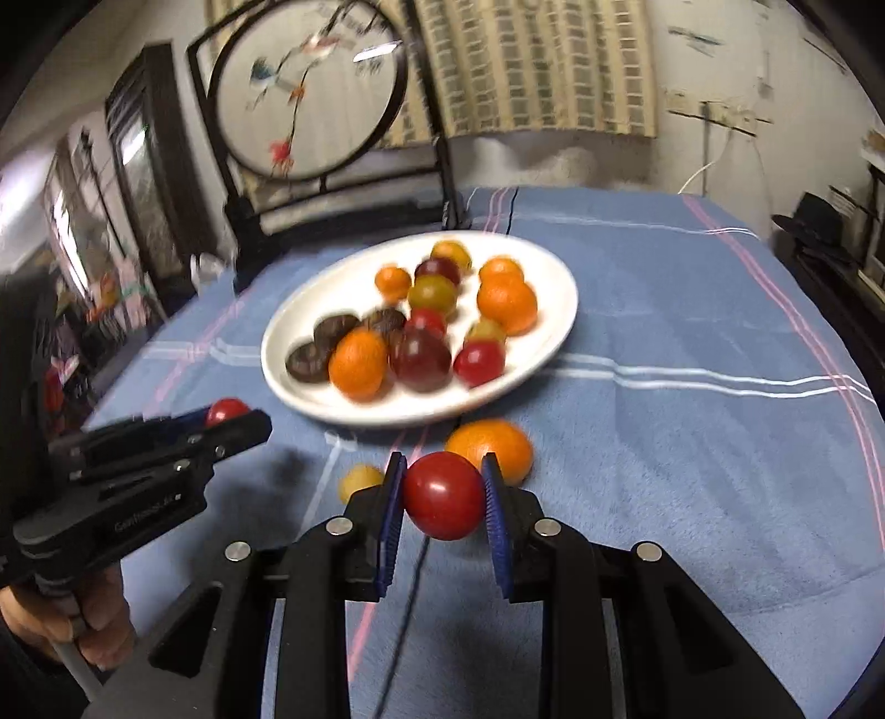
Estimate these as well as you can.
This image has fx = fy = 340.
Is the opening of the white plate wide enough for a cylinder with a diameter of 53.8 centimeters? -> No
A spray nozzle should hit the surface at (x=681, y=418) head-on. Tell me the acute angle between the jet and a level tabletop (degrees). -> Approximately 90 deg
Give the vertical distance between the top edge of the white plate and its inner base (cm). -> Approximately 3.2 centimeters
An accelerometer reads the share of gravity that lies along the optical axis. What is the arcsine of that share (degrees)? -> Approximately 40 deg
